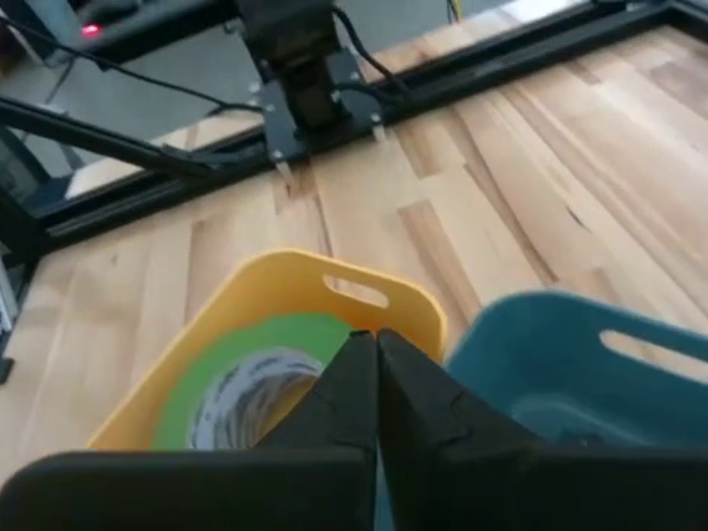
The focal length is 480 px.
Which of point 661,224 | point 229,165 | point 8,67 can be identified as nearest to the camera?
point 661,224

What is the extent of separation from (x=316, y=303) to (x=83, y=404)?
0.718ft

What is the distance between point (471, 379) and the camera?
0.777ft

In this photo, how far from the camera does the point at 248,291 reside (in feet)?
0.993

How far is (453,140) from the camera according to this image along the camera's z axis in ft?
1.523

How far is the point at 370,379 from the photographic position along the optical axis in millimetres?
78

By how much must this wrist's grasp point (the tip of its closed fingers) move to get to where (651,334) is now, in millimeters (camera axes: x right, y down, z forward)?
(122, 10, 99)

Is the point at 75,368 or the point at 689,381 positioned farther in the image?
the point at 75,368

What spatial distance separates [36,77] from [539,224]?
194.33 inches

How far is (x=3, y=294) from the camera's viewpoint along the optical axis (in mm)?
465

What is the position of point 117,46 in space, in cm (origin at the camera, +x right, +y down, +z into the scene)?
(-44.8, -41.4, 87.3)

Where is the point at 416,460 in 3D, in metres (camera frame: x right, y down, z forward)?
(0.009, 0.028, 0.069)

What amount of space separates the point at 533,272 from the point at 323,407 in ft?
0.990

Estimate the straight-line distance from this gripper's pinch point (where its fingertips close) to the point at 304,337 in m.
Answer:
0.142

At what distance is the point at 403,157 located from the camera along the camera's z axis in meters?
0.470

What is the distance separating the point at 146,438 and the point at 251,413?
0.198ft

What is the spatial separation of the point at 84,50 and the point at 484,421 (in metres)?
1.045

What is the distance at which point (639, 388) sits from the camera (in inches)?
9.13

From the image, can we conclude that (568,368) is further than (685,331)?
Yes

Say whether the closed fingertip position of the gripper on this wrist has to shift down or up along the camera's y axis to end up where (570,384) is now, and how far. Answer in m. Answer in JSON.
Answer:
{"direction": "down", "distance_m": 0.044}

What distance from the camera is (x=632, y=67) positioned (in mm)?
466

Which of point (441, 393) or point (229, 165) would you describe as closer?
point (441, 393)

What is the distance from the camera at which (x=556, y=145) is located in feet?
1.379

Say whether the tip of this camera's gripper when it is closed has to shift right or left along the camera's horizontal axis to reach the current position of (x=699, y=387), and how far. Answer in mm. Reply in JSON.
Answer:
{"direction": "right", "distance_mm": 143}

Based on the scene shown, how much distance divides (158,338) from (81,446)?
0.097m

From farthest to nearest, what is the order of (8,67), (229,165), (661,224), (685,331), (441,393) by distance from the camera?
(8,67), (229,165), (661,224), (685,331), (441,393)

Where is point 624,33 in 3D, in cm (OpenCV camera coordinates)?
(27.5, -23.6, 49.6)
